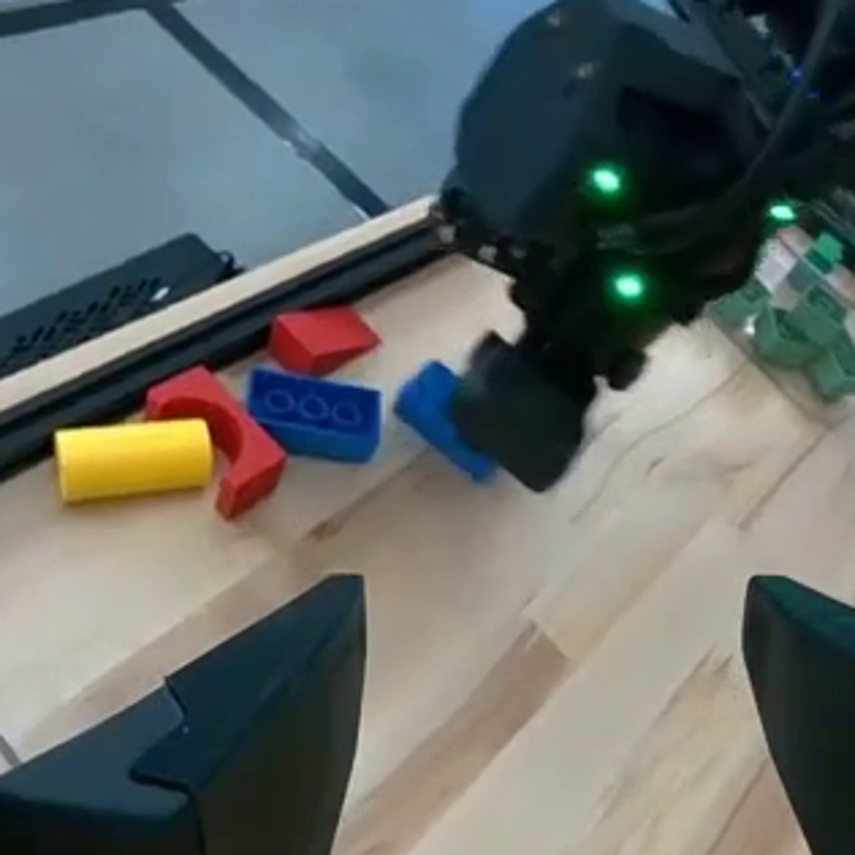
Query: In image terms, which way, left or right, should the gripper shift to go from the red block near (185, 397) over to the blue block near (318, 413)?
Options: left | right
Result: right
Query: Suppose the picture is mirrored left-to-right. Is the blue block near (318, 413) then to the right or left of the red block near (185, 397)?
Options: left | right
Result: left
